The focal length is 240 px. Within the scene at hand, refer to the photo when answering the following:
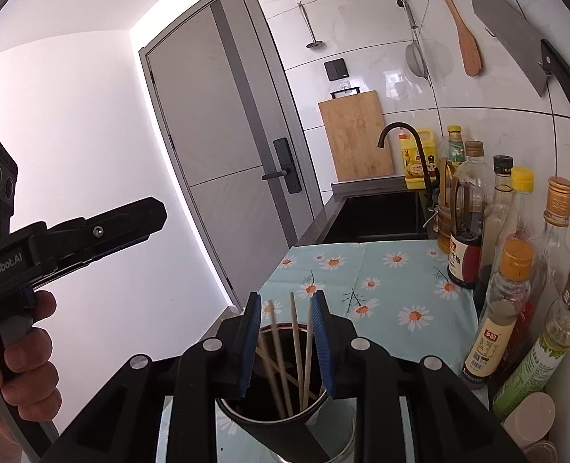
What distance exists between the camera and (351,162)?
3.262 ft

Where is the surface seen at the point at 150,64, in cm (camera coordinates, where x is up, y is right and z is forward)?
(112.6, -89.2, 116.0)

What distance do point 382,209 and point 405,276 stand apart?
0.553 meters

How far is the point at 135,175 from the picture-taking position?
50.31 inches

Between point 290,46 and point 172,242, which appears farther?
point 172,242

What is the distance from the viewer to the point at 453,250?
14.37 inches

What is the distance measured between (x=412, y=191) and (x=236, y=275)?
131.0cm

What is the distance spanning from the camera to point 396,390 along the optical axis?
54 mm

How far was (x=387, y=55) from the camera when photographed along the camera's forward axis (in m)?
0.720

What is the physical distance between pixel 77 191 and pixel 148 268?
0.659m

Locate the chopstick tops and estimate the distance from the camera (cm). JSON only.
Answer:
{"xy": [296, 340], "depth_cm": 20.0}

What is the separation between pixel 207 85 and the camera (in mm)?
1120

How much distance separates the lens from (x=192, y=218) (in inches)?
63.83

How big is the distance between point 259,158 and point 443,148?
0.940m

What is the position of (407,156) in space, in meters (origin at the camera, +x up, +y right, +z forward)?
(0.298, 0.482, 0.839)

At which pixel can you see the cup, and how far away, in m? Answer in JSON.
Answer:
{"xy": [287, 431], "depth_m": 0.128}

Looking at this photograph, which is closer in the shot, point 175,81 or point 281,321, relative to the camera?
point 281,321

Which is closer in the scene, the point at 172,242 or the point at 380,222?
the point at 380,222

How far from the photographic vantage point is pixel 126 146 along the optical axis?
121.2cm
